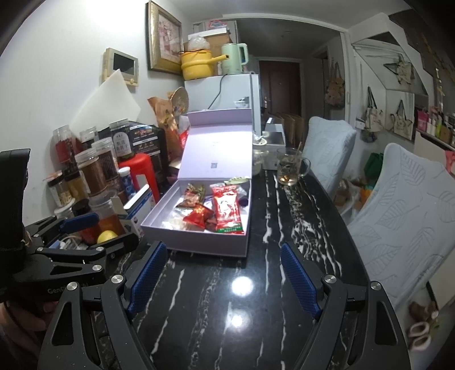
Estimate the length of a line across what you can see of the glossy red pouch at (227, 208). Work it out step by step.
Physical size ~ 5.5 cm
Edges: (215, 210), (239, 207)
Apparent size = sqrt((239 - 215)**2 + (210 - 207)**2) = 24 px
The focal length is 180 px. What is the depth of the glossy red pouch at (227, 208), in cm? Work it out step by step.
Distance from the camera = focal length * physical size / apparent size = 180 * 5.5 / 24 = 41.2 cm
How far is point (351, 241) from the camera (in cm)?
31.3
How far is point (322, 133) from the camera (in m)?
0.79
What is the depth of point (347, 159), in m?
0.59
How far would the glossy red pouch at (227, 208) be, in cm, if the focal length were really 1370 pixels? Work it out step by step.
Distance from the camera = focal length * physical size / apparent size = 1370 * 5.5 / 24 = 314.0 cm
